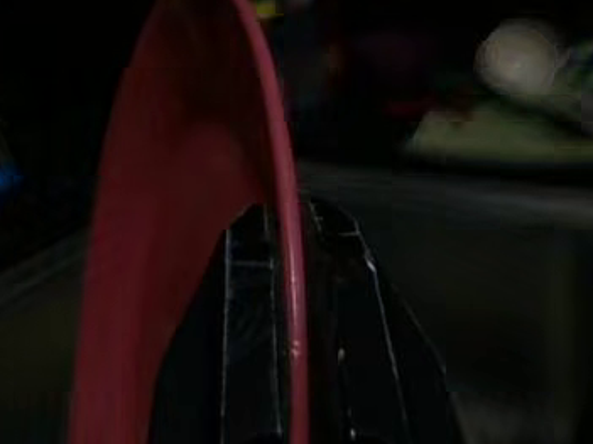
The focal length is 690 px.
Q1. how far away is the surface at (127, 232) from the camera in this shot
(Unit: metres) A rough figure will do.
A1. The range from the camera to the surface at (127, 232) is 0.22 m.

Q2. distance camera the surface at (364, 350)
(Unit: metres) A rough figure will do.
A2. The surface at (364, 350) has a depth from the camera of 0.08 m.

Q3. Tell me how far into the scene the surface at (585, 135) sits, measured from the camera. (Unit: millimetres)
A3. The camera sees the surface at (585, 135) at a depth of 586 mm.

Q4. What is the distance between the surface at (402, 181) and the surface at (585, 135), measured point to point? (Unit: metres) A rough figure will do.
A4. The distance separating the surface at (402, 181) and the surface at (585, 135) is roughly 0.15 m.

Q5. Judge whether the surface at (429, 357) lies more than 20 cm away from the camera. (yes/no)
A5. No.

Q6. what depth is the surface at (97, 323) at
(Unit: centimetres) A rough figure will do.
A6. The camera is separated from the surface at (97, 323) by 22 cm.

